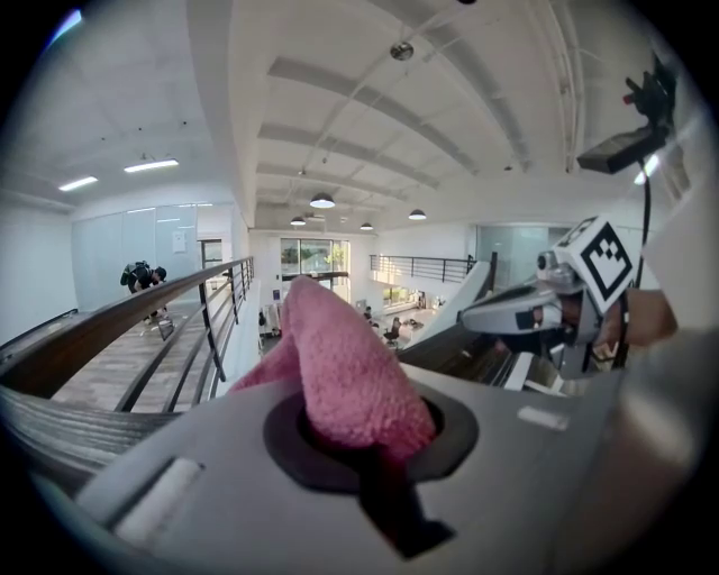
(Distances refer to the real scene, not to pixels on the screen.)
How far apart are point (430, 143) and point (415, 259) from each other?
4374 millimetres

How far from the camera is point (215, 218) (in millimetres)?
4171

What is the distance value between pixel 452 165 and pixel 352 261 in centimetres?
585.4

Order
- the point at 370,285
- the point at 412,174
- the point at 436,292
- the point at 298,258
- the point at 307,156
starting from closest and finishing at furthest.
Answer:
the point at 307,156 < the point at 412,174 < the point at 436,292 < the point at 298,258 < the point at 370,285

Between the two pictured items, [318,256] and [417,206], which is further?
[318,256]

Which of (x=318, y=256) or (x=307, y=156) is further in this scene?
(x=318, y=256)

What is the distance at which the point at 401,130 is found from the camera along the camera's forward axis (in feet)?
9.072

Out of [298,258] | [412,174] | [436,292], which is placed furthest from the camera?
[298,258]

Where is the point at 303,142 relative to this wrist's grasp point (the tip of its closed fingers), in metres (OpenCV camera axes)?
(-1.190, -2.931, 2.742)

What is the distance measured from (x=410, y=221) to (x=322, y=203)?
4.158 meters

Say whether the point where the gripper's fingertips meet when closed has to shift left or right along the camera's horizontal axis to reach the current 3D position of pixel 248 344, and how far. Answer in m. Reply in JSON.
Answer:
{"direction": "left", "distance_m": 1.310}

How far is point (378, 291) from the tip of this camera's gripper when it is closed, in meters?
9.230

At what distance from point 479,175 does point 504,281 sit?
12.059 ft

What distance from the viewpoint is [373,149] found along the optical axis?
11.565 ft

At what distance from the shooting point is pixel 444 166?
4.059 meters

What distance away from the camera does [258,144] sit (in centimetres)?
273.3

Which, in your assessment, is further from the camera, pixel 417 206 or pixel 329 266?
pixel 329 266

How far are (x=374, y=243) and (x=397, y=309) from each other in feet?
12.557

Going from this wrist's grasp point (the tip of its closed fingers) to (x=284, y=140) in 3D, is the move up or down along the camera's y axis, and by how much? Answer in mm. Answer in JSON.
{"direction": "up", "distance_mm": 2839}

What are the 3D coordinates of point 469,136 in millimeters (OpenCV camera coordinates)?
(2293, -3038, 2551)

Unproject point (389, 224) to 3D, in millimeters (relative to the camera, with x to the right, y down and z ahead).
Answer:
(1279, -2491, 7281)

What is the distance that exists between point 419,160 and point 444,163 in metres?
0.740

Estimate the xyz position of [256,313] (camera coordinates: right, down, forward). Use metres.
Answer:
(-1.874, 0.620, 2.741)

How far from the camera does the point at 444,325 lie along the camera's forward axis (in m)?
3.071

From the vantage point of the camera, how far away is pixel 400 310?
30.097 ft

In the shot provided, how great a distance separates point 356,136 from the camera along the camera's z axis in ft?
9.844

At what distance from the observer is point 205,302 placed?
90.0 centimetres
